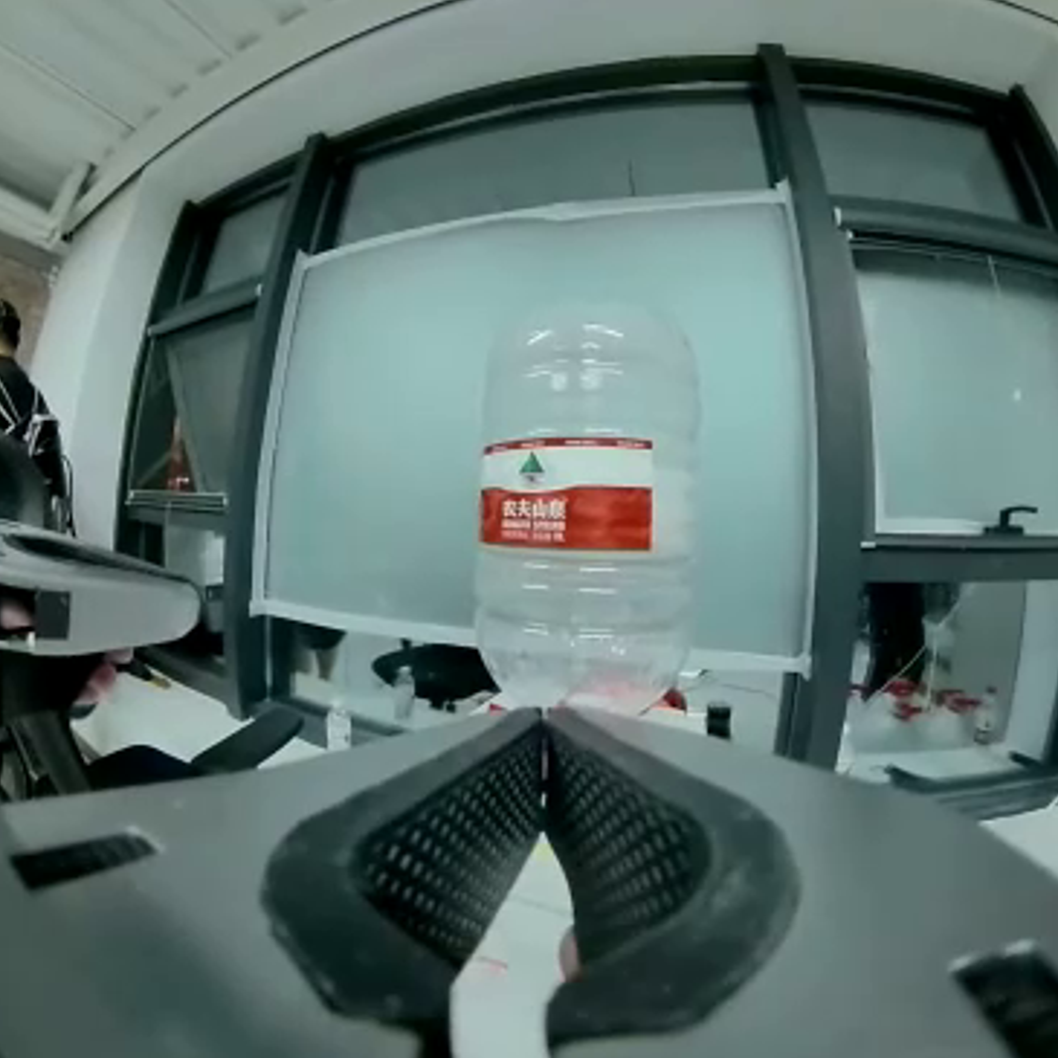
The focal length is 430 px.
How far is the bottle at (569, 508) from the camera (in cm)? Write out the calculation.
Physical size: about 20.0 cm
Opposite edges: (481, 506), (692, 512)
Size in the image = sqrt((692 - 481)^2 + (512 - 506)^2) = 211 px
Distance = focal length * physical size / size in the image = 430 * 20.0 / 211 = 40.8 cm
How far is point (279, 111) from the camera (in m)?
1.186
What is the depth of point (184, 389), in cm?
154.2
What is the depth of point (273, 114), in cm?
119.0
